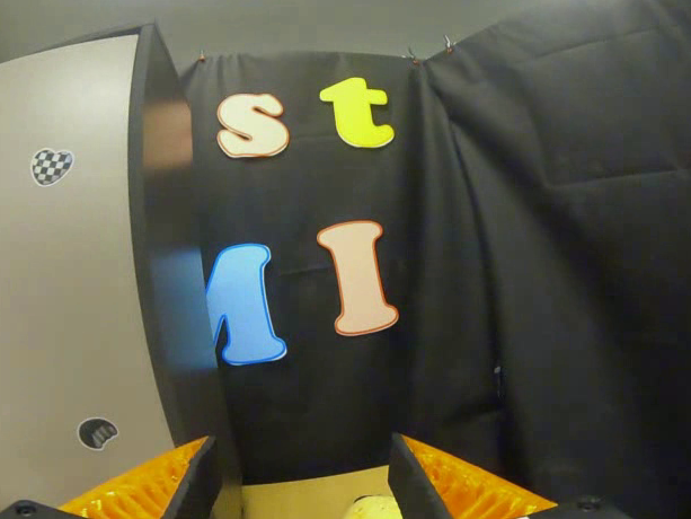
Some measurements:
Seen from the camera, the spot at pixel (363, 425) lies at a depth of 83 cm.
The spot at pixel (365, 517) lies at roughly 45 cm from the camera.
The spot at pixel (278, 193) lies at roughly 87 cm from the camera.
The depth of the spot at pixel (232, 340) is 77 cm.
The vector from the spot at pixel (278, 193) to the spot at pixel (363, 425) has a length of 70 cm.
